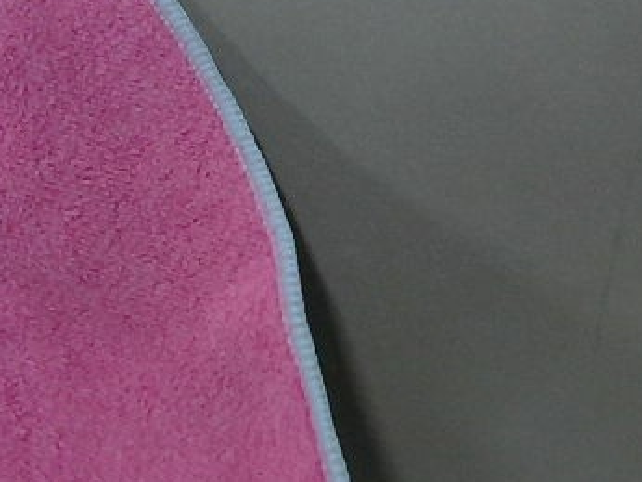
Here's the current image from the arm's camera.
Q: Could you check if the surface at (x=84, y=41) is closer to the camera than 10 cm? (Y/N)
A: N.
Q: Report the depth value at the surface at (x=201, y=325). (Unit: centimetres) Leave out the unit.
A: 24.2
Q: How far is the surface at (x=201, y=325) to the surface at (x=84, y=41) (centimetres)? Leave out the unit.
A: 8.9
Q: Q: distance between the surface at (x=130, y=316) and the surface at (x=347, y=97) (centimetres)? Leave out the unit.
A: 8.8
Q: The surface at (x=10, y=355): less than 10 cm from camera? (Y/N)
A: N.
Q: Tell me if the surface at (x=130, y=316) is beyond 11 cm from the camera. (Y/N)
A: Y.
Q: Check: the surface at (x=347, y=97) nearer than 50 cm to camera? (Y/N)
A: Y.
